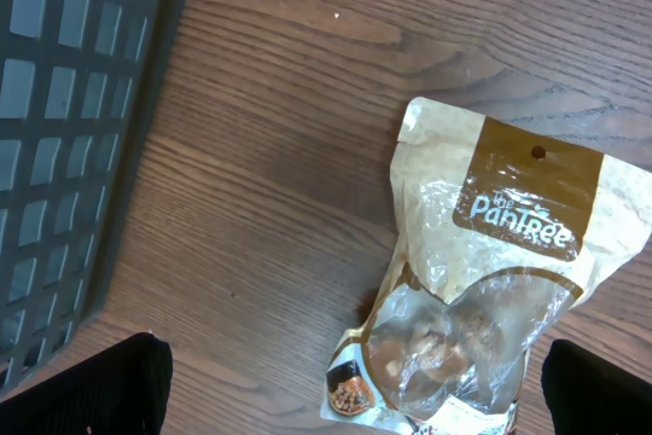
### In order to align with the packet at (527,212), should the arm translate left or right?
Right

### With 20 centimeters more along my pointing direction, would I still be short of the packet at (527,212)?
Nope

